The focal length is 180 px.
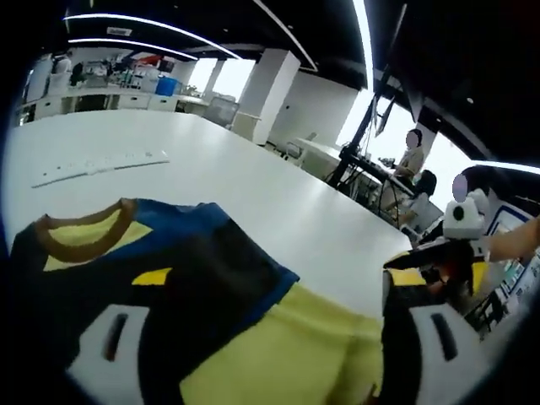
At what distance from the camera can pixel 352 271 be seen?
232 millimetres

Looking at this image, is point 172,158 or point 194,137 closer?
point 172,158

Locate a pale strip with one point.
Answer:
(97, 163)

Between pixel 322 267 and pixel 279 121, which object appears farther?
pixel 279 121

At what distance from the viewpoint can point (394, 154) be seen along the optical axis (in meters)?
3.604

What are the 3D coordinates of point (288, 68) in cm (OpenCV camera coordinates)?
(27.7, -324.1, 363.5)

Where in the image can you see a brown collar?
(80,240)

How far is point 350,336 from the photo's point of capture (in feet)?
0.400

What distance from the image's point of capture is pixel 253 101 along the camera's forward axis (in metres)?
3.854

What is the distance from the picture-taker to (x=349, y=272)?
0.747 ft

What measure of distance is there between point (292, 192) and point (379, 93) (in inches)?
26.90

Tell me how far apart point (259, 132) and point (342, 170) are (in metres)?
3.782

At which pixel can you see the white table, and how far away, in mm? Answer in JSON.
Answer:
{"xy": [253, 190], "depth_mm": 338}

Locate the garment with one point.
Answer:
[169,278]

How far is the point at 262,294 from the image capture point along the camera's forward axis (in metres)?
0.136

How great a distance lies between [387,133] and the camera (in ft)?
11.724

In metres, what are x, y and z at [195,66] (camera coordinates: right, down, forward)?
(-3.286, -5.195, 5.052)

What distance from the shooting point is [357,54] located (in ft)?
7.974

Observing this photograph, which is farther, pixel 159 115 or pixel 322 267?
pixel 159 115

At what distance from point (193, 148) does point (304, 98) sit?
4931 mm

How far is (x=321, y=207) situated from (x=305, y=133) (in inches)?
182.16
